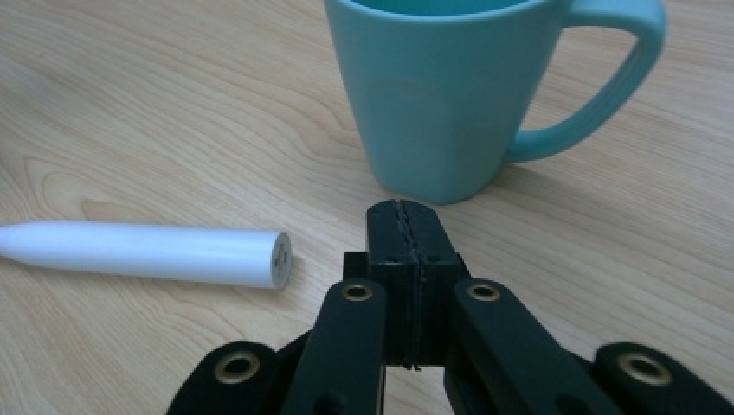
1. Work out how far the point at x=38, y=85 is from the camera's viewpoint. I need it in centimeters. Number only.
29.2
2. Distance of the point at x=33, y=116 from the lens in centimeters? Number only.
26.9
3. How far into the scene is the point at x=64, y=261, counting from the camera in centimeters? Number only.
17.5
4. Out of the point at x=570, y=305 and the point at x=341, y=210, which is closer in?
point at x=570, y=305
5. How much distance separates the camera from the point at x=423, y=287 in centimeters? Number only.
7.7
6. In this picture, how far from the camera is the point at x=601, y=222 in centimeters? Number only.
17.3
